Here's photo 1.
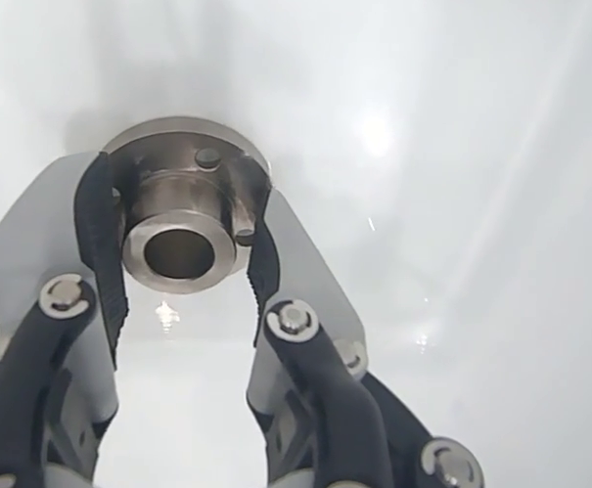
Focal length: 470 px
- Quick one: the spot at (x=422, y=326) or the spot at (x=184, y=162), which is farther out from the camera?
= spot at (x=422, y=326)
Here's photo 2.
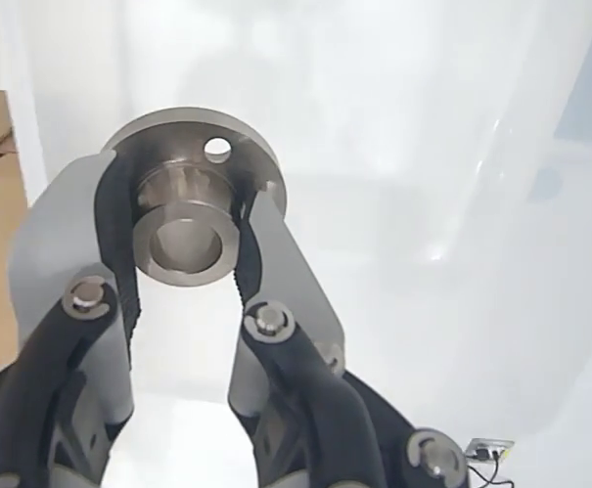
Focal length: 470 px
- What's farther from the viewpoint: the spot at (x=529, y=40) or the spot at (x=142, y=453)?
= spot at (x=142, y=453)
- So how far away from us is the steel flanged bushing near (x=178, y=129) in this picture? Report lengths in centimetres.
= 11.5
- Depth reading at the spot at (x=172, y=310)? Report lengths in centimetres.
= 29.7
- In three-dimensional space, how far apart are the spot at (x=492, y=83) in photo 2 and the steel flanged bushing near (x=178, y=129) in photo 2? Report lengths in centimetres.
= 16.5
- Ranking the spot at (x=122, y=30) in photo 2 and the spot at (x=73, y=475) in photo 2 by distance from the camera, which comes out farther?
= spot at (x=122, y=30) in photo 2
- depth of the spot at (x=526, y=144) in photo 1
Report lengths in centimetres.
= 14.1
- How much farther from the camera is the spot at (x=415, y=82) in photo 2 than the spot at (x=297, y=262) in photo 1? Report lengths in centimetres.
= 11.7
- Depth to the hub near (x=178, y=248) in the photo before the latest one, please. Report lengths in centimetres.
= 12.1
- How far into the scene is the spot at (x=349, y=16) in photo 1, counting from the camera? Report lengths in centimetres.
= 10.8
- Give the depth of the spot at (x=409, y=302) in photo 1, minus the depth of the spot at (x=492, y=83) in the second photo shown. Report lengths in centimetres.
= -4.7
